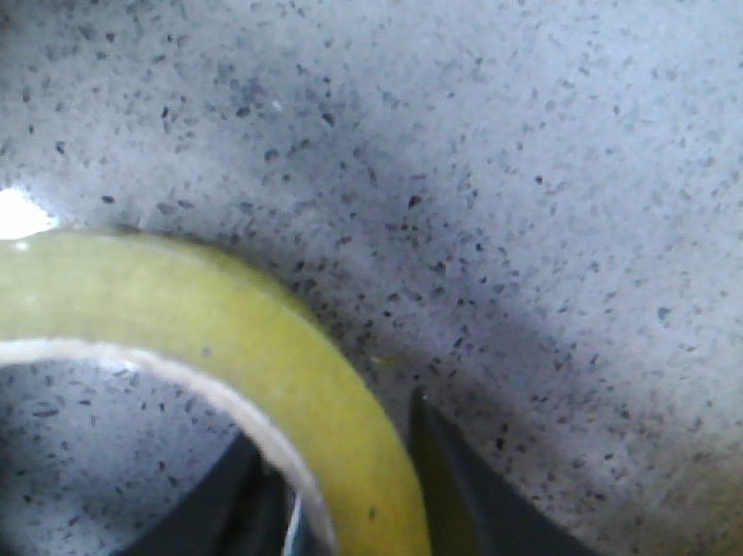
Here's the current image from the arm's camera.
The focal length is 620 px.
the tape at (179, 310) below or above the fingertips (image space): above
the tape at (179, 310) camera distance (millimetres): 90
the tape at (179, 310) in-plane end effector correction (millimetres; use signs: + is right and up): [-25, 37]
